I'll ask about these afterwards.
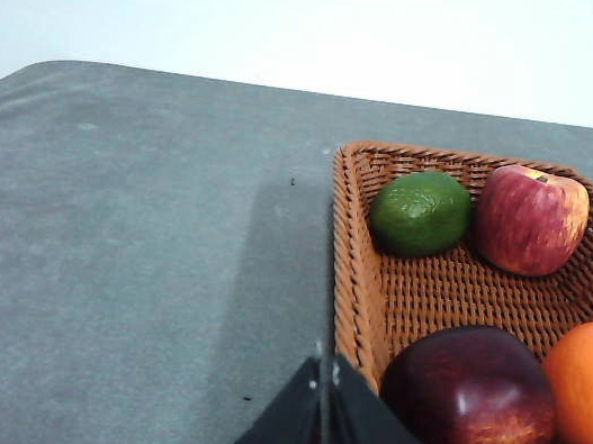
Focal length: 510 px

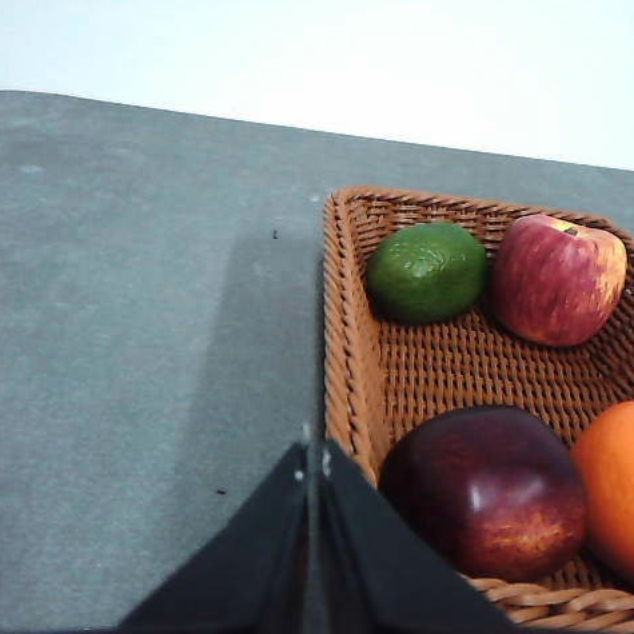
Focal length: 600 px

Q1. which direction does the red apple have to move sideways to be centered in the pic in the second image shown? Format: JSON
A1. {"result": "left"}

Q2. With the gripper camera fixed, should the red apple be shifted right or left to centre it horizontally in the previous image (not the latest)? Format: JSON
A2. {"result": "left"}

